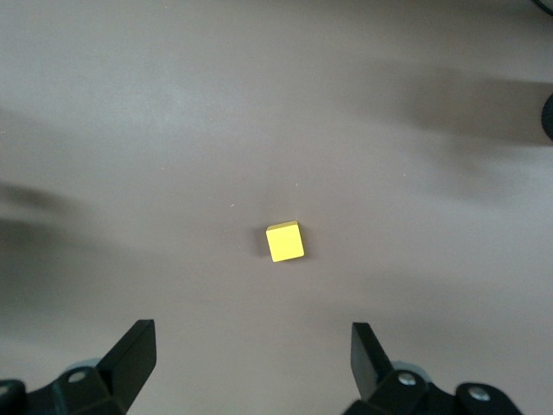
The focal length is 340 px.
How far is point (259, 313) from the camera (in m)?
0.573
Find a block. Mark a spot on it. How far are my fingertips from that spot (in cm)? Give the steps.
Where the fingertips would meet: pixel (256, 330), depth: about 16.4 cm
Block: pixel (284, 241), depth: about 51.0 cm
Forward = object depth - fingertip depth = 51.0 - 16.4 = 34.6 cm
Right of the fingertips: about 2.0 cm
Down from the fingertips: about -1.0 cm
Straight-line distance = sqrt(forward^2 + right^2 + down^2) = sqrt(34.6^2 + 2.0^2 + (-1.0)^2) = 34.7 cm
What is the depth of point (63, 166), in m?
0.560
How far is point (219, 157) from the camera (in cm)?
54.8
